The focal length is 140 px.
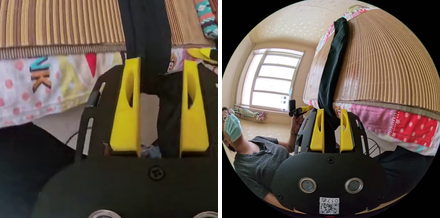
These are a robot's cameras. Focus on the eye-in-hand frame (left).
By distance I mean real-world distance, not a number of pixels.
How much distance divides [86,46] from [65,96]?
0.242ft

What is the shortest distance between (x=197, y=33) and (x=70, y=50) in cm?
56.0

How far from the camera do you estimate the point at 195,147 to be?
0.06 metres

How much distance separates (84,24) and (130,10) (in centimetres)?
10.6

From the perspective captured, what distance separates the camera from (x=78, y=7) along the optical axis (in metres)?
0.17

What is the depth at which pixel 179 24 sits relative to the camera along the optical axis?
0.34 meters

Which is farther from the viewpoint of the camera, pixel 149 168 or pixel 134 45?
pixel 134 45

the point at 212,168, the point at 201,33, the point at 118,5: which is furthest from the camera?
the point at 201,33

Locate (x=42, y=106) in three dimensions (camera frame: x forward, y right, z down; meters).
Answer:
(0.191, -0.090, 0.002)

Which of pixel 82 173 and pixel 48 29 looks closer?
pixel 82 173

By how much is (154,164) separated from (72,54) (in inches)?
6.49

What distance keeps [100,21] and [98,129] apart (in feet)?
0.58

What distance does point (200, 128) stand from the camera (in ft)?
0.21

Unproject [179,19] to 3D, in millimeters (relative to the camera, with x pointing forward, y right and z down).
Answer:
(340, 206, -273)

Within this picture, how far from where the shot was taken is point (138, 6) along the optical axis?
0.749ft

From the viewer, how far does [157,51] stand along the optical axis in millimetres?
277

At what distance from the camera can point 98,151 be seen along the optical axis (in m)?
0.07

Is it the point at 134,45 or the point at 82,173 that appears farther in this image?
the point at 134,45

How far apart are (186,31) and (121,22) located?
0.941ft

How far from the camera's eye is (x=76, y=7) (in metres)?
0.17

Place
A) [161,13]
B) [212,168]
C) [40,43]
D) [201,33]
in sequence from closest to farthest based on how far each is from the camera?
[212,168] < [40,43] < [161,13] < [201,33]

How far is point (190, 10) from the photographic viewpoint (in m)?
0.43

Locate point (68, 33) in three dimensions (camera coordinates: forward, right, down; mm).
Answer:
(168, -58, -89)
